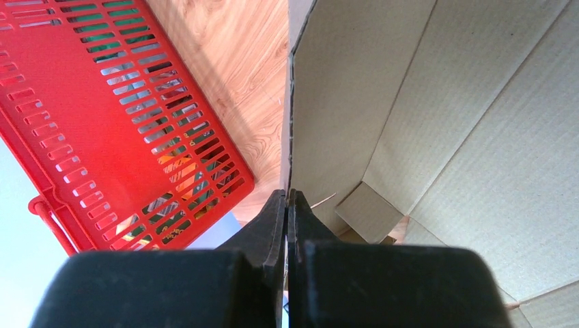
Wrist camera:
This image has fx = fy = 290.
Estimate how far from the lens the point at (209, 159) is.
42.5 cm
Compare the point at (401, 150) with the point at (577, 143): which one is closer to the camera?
The point at (577, 143)
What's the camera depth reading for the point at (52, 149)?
33.1 cm
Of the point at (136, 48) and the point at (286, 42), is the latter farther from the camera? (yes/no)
No
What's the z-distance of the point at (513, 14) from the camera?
14.2 cm
